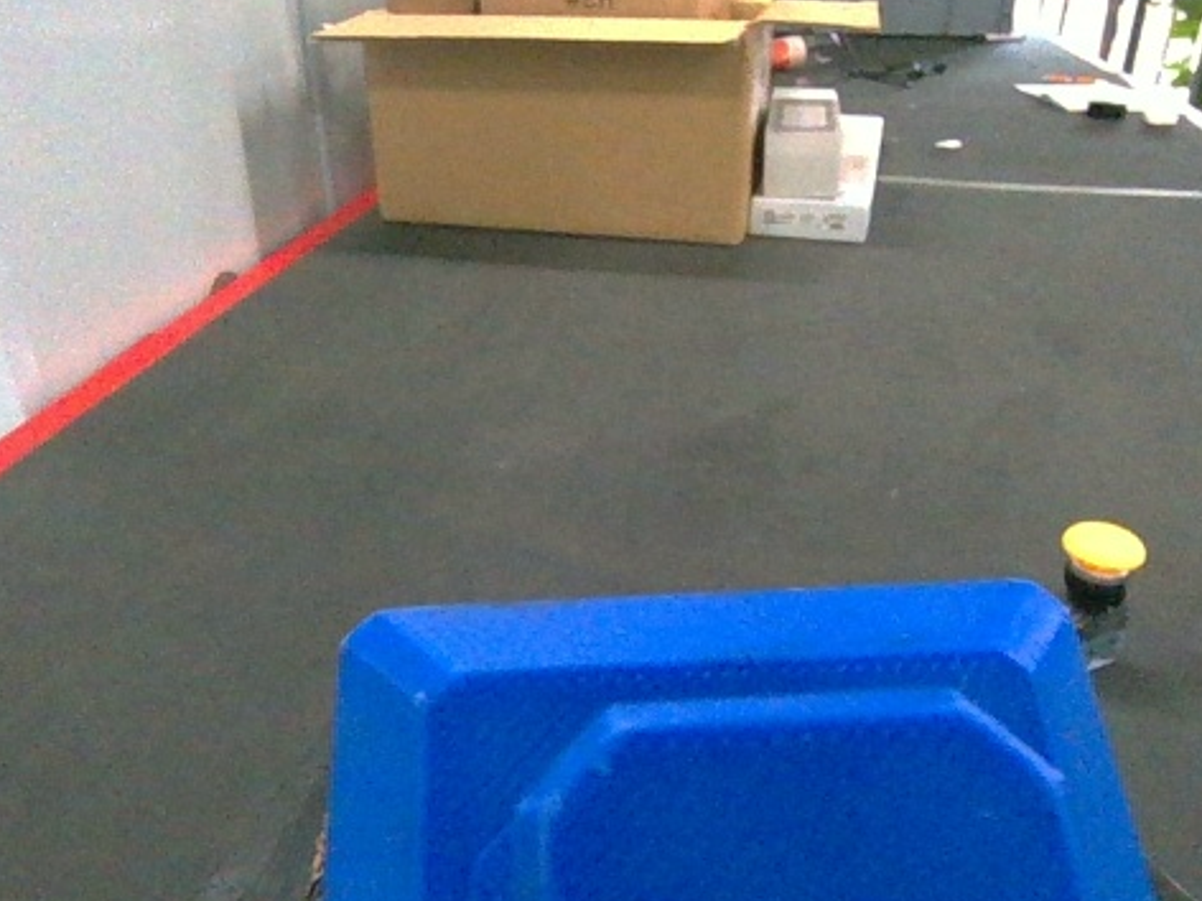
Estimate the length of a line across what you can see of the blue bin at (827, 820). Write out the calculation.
Real size ≈ 5.1 cm
Endpoints: (332, 820), (1129, 820)
Size in the image = 1129 − 332 = 797 px
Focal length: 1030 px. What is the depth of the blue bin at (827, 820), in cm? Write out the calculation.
Depth = focal length × real size ÷ size in the image = 1030 × 5.1 ÷ 797 = 6.6 cm
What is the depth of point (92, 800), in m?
0.495
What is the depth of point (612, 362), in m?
0.944
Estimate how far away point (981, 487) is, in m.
0.741
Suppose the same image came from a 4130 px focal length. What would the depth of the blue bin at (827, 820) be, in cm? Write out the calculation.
Depth = focal length × real size ÷ size in the image = 4130 × 5.1 ÷ 797 = 26.4 cm
